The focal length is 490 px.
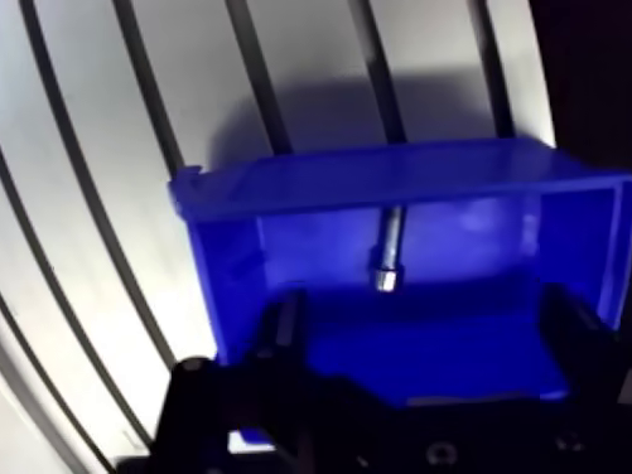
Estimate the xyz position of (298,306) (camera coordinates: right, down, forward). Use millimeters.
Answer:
(-6, 22, 151)

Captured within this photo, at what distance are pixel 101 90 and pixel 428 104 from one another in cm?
15.1

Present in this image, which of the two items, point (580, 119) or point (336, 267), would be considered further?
point (580, 119)

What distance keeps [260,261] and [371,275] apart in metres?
0.054

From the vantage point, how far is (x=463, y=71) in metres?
0.197

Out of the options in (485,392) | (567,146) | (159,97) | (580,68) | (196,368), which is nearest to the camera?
(196,368)

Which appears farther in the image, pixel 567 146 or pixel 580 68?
pixel 567 146

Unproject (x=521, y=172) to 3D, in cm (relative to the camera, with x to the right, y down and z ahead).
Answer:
(7.0, -2.2, 15.3)

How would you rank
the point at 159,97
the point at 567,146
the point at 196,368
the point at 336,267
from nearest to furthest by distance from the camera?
the point at 196,368 → the point at 159,97 → the point at 336,267 → the point at 567,146

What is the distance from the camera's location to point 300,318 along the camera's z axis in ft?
0.474

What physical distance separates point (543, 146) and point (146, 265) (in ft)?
0.645

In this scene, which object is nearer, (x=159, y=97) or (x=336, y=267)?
(x=159, y=97)

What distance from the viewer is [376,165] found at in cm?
18.2

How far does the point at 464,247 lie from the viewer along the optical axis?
0.229 metres

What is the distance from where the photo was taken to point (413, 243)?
228 millimetres

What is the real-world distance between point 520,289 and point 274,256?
12.7cm

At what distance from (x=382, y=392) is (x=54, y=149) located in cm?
19.5

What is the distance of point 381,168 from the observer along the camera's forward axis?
0.584 feet

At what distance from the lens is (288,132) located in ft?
0.693

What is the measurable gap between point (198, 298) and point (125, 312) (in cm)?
4.6

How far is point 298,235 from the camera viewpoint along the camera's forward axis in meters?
0.228

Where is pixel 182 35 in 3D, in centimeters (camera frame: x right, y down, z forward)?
(-6.0, -8.8, 19.5)

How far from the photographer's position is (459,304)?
0.786 feet
